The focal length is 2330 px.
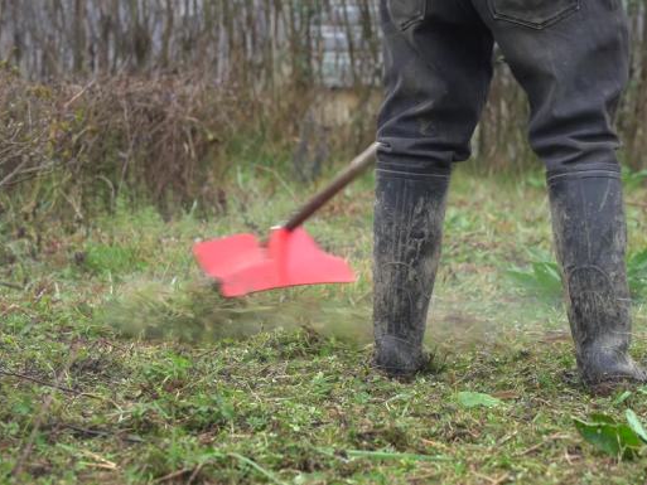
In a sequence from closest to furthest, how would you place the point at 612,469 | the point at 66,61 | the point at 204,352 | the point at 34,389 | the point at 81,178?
the point at 612,469 → the point at 34,389 → the point at 204,352 → the point at 81,178 → the point at 66,61

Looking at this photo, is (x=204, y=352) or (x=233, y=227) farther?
(x=233, y=227)

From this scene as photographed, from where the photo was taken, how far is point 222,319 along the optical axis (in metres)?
6.77

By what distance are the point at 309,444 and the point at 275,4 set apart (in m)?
9.84

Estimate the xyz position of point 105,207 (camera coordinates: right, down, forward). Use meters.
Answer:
(-0.98, -0.16, 10.46)

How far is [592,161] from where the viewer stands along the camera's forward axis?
5180 mm

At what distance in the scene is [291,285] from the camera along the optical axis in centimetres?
654

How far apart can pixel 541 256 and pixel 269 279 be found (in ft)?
7.17

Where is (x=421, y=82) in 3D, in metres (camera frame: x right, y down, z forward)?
(0.23, -0.38, 5.48)

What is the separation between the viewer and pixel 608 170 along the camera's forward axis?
5210 millimetres

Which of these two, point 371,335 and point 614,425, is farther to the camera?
point 371,335

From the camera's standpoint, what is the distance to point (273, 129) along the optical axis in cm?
1364

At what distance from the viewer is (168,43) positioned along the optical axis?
13.5 meters

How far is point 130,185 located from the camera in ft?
34.9

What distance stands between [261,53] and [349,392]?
8.80m

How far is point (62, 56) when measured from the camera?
521 inches

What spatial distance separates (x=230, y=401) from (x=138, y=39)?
881 cm

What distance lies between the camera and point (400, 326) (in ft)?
18.6

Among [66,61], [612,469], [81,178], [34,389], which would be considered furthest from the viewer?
[66,61]

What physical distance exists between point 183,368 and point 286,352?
0.77 meters

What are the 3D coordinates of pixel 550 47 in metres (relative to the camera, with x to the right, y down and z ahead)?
(0.50, -0.43, 5.11)

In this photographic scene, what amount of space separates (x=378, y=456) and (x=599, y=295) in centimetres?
108
